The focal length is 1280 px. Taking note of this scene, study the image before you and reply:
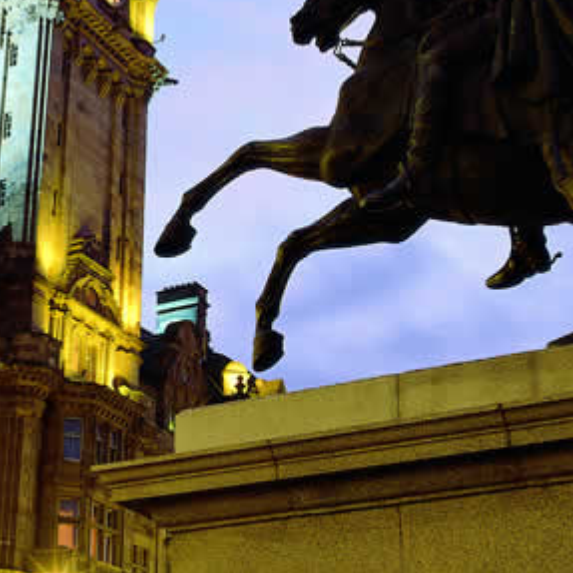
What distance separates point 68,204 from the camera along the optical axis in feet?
180

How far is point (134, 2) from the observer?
63661mm

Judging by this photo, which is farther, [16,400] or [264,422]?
[16,400]

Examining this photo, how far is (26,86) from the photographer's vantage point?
5472 cm

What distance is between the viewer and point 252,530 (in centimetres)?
675

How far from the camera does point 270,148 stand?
27.6 feet

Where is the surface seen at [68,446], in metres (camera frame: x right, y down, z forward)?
(-8.49, 6.23, 49.73)

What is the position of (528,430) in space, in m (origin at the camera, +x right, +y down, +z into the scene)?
(1.09, 0.65, 5.97)

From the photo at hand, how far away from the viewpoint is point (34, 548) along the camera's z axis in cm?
4690

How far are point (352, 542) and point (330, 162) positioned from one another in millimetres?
2529

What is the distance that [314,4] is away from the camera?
8.44 m

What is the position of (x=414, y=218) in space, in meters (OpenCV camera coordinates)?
(0.78, -0.42, 7.90)

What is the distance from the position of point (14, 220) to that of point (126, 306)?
738 centimetres

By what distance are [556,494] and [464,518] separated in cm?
46

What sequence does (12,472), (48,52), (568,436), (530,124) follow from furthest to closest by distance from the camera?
(48,52) > (12,472) > (530,124) > (568,436)

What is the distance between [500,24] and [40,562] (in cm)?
4188

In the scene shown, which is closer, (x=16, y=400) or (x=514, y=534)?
(x=514, y=534)

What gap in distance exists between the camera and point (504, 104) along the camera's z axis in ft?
24.1

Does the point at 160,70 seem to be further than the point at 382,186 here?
Yes

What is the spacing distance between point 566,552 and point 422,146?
251cm

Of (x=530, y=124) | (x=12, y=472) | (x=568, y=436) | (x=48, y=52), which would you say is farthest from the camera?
(x=48, y=52)

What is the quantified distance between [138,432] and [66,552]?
305 inches

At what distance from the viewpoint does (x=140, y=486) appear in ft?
22.6
